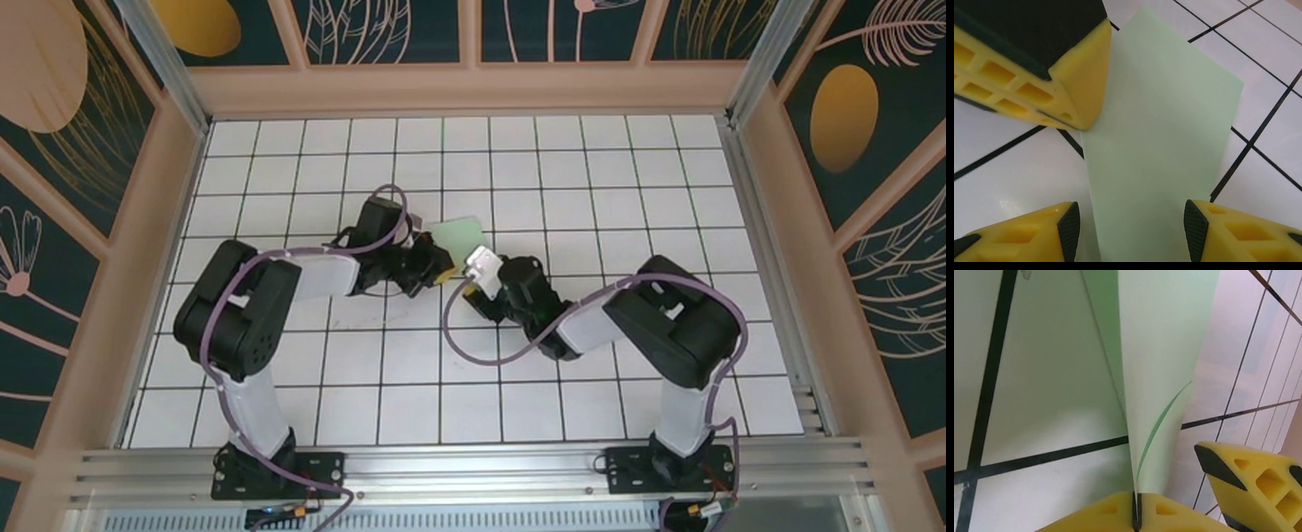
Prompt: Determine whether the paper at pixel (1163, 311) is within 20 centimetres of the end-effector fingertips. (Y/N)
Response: Y.

